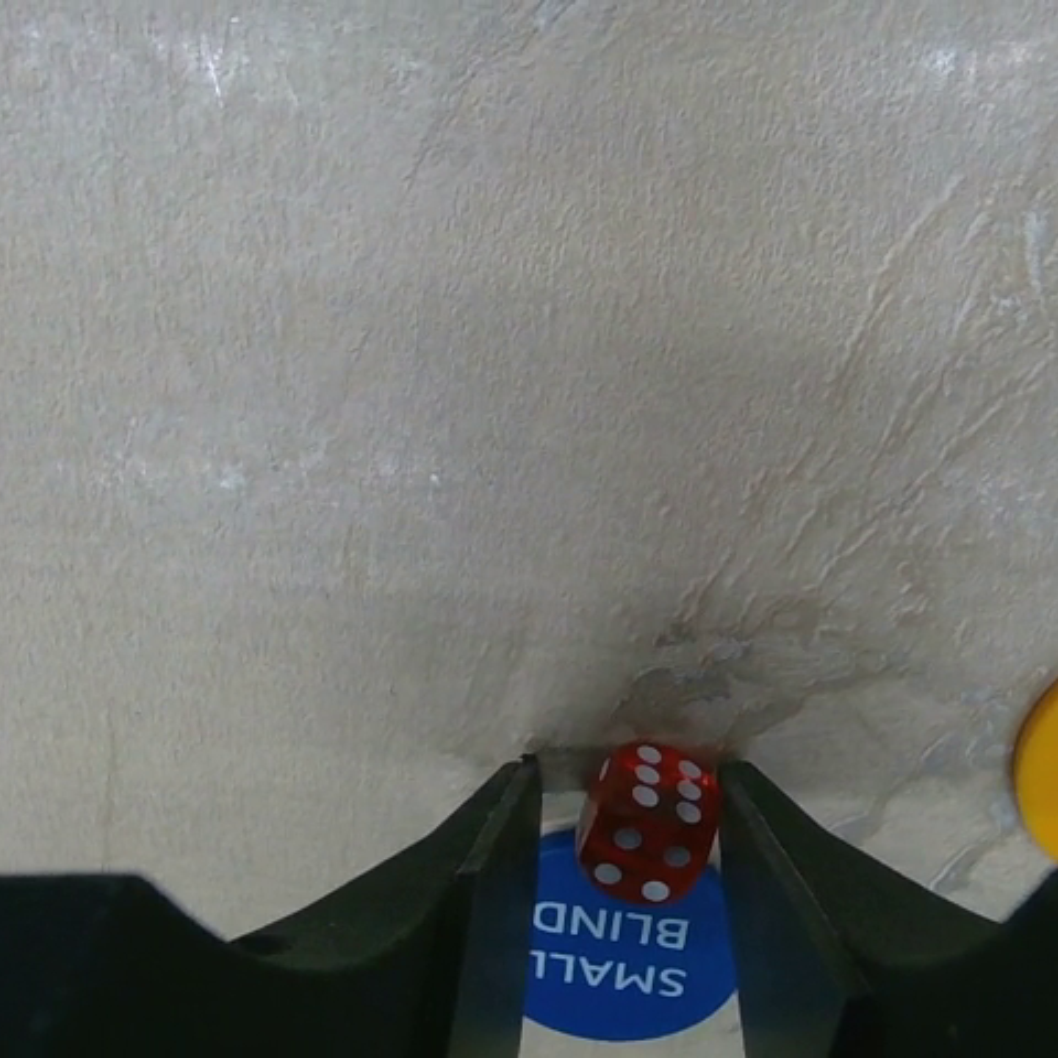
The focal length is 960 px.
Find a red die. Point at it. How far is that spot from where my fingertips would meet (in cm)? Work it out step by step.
Where the fingertips would meet: pixel (627, 777), depth ≈ 14.6 cm
Red die: pixel (649, 816), depth ≈ 14.5 cm
Ahead = object depth - fingertip depth = 14.5 - 14.6 = -0.1 cm
Right of the fingertips ≈ 0.3 cm
Down from the fingertips ≈ 0.6 cm
Straight-line distance = sqrt(ahead^2 + right^2 + down^2) = sqrt((-0.1)^2 + 0.3^2 + 0.6^2) = 0.7 cm
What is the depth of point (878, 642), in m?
0.14
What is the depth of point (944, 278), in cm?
11.7
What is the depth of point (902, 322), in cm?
12.0
